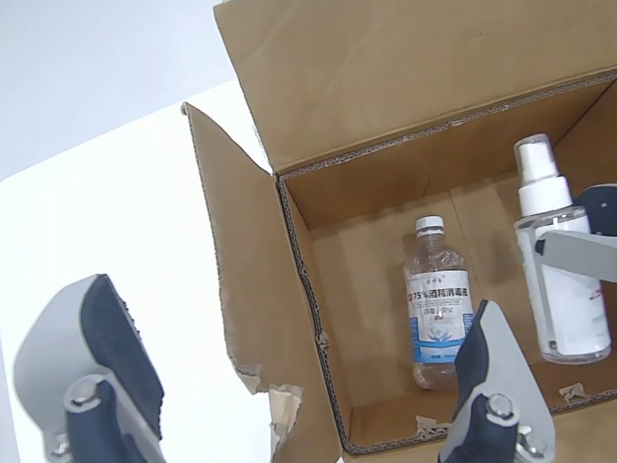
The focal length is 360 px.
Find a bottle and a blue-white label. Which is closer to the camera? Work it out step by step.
Bottle: pixel (566, 302), depth ≈ 21.2 cm
Blue-white label: pixel (440, 297), depth ≈ 35.2 cm
Depths: 21.2 < 35.2
Answer: bottle
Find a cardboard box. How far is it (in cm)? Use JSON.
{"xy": [393, 73], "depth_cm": 25.9}
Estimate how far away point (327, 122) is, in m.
0.279
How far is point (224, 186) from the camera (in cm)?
19.8
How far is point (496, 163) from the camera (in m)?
0.385
